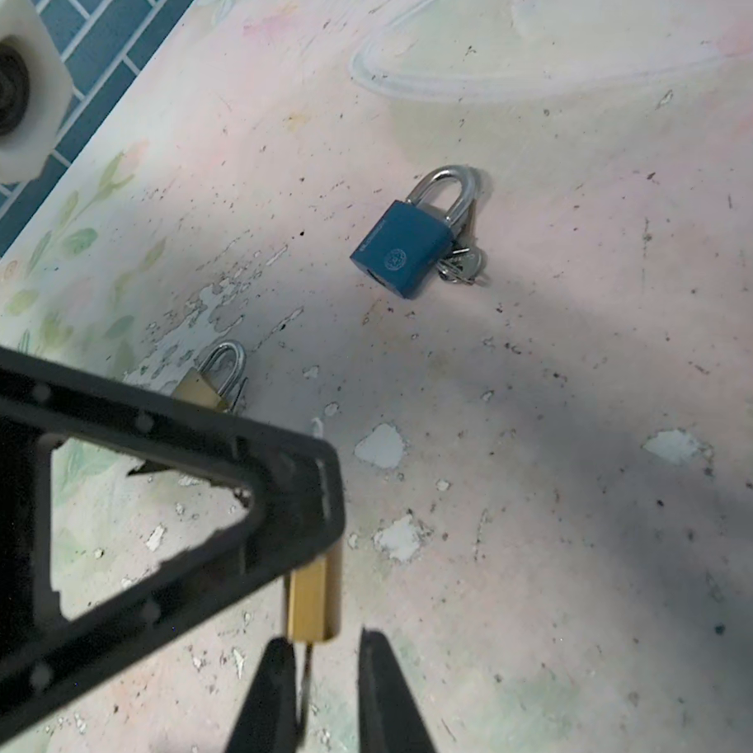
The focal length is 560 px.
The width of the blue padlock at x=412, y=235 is 4 cm.
